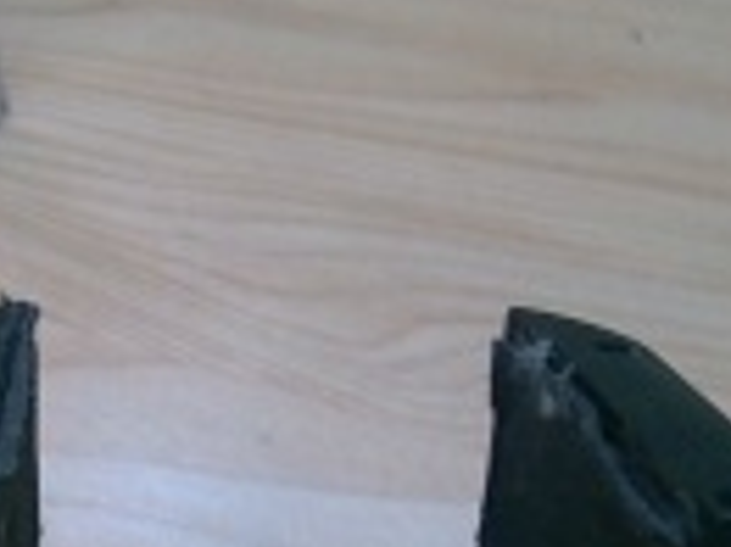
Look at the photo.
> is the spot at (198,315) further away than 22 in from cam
No
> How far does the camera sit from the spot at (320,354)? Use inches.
8.9 in.
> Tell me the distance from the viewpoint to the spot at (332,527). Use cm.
20.3 cm or so.
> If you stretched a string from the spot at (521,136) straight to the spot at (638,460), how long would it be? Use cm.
Somewhere around 18.7 cm.
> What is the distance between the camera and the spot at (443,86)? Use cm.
Close to 27.6 cm.
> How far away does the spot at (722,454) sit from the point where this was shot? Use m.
It's about 0.082 m away.
